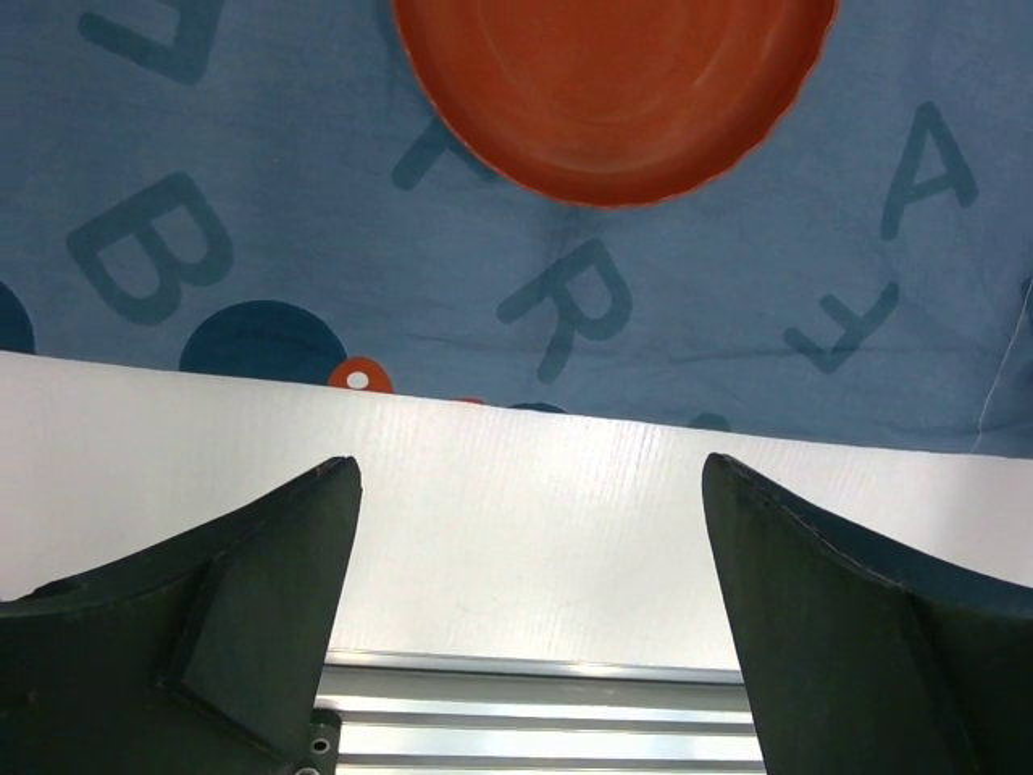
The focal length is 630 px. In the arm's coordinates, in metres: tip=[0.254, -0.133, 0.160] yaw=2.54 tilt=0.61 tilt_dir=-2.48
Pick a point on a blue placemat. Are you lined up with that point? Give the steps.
Blue placemat: at (238, 192)
Going straight down, the gripper lands at: (467, 342)
Offset right in the image ≈ -0.089 m
Offset up in the image ≈ 0.065 m
Image right, in the arm's axes = (cos(yaw), sin(yaw)) = (cos(2.54), sin(2.54)) = (-0.824, 0.566)
Image up, in the arm's axes = (-sin(yaw), cos(yaw)) = (-0.566, -0.824)
Move = offset right · image right + offset up · image up = -0.089 · (-0.824, 0.566) + 0.065 · (-0.566, -0.824) = (0.037, -0.104) m
New position = tip + move = (0.254, -0.133) + (0.037, -0.104) = (0.291, -0.237) m
Length of the move = √(0.037² + (-0.104)²) = 0.110 m
Lined up (within 0.02 m)? 0.110 ≥ 0.02, so no
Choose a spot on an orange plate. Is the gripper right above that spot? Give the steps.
Orange plate: at (604, 104)
Going straight down, the gripper lands at: (467, 342)
Offset right in the image ≈ 0.059 m
Offset up in the image ≈ 0.099 m
Image right, in the arm's axes = (cos(yaw), sin(yaw)) = (cos(2.54), sin(2.54)) = (-0.824, 0.566)
Image up, in the arm's axes = (-sin(yaw), cos(yaw)) = (-0.566, -0.824)
Move = offset right · image right + offset up · image up = 0.059 · (-0.824, 0.566) + 0.099 · (-0.566, -0.824) = (-0.105, -0.048) m
New position = tip + move = (0.254, -0.133) + (-0.105, -0.048) = (0.149, -0.181) m
Length of the move = √((-0.105)² + (-0.048)²) = 0.115 m
Lined up (within 0.02 m)? 0.115 ≥ 0.02, so no
